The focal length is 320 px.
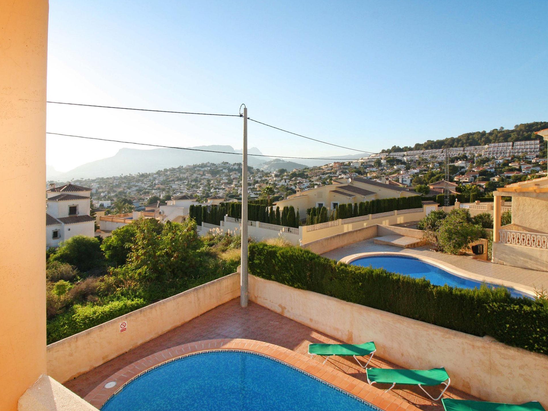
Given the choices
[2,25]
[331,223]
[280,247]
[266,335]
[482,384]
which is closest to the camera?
[2,25]

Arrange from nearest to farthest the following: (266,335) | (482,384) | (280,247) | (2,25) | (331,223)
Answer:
(2,25), (482,384), (266,335), (280,247), (331,223)

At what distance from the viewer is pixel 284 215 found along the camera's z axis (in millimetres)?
21943

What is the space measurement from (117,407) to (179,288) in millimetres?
5117

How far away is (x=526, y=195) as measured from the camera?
13072 mm

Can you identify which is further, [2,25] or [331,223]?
[331,223]

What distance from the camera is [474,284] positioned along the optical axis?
11520 millimetres

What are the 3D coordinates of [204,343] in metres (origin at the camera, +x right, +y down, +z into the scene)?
(-1.77, 3.50, 8.18)

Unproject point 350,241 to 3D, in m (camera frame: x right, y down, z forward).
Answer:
(4.45, 2.11, 18.58)

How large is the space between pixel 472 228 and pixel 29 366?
57.6 feet

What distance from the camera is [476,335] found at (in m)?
6.66

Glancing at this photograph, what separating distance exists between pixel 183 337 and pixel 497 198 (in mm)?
13499

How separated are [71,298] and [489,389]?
1209 centimetres

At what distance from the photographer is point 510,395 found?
609cm

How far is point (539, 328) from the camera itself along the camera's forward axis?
588 cm

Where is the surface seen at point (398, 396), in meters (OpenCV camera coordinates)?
(2.45, 3.75, 6.28)

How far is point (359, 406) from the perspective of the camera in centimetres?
591

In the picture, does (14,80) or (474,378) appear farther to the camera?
(474,378)

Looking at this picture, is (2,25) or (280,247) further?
(280,247)

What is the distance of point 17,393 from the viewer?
6.08 ft

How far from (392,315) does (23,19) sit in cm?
816

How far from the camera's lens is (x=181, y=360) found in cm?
754

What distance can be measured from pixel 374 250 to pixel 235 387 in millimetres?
11881
